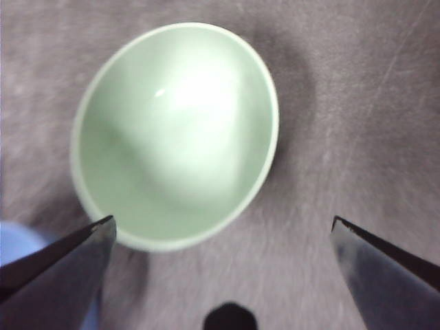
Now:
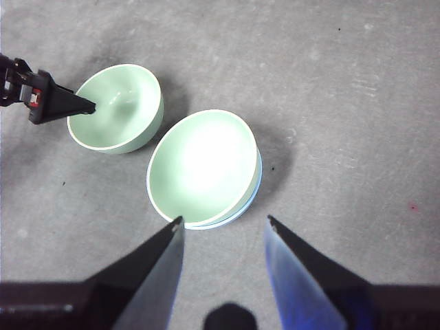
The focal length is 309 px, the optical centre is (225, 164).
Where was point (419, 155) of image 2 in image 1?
[341, 160]
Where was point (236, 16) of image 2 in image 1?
[30, 13]
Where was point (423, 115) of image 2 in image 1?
[329, 85]
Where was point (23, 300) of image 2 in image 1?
on the gripper
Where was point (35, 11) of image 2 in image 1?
out of view
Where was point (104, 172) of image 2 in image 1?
out of view
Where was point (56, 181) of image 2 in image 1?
out of view
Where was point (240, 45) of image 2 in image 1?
[44, 58]
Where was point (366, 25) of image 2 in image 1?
out of view
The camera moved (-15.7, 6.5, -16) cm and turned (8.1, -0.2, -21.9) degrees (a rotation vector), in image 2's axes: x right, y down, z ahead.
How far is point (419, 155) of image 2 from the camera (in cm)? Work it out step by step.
Same point in image 1: (341, 160)
Lens distortion: small
Without the rotation = (341, 160) rotated by (-8.1, 0.2, 21.9) degrees = (329, 248)
Shift in y = 248 - 155 = 93 px
Pixels from centre = 248 - 164 = 84 px
Depth = (focal length * move down - pixels from centre * move ahead) / shift = (309 * 6.5 - 84 * (-16)) / 93 = (2008.5 - (-1344)) / 93 = 3352.5 / 93 = 36.0 cm
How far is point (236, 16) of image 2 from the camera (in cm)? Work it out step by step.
Same point in image 1: (30, 13)
Lens distortion: small
Without the rotation = (30, 13) rotated by (-8.1, 0.2, 21.9) degrees = (102, 8)
Shift in x = 102 - 236 = -134 px
Pixels from centre = 102 - 225 = -123 px
Depth = (focal length * move right - pixels from centre * move ahead) / shift = (309 * (-15.7) - (-123) * (-16)) / (-134) = (-4851.3 - 1968) / (-134) = -6819.3 / (-134) = 50.9 cm
